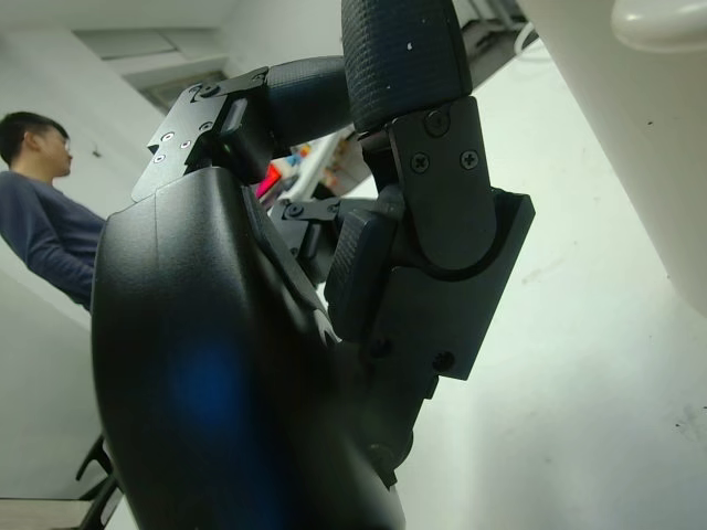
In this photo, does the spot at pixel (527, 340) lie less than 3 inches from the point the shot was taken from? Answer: No
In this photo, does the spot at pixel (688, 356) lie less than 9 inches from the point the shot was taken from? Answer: Yes
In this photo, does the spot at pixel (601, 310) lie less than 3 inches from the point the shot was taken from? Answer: No
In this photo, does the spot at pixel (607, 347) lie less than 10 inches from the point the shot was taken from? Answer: Yes
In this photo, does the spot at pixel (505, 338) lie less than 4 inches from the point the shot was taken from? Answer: No
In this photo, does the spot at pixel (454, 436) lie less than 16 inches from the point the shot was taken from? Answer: Yes
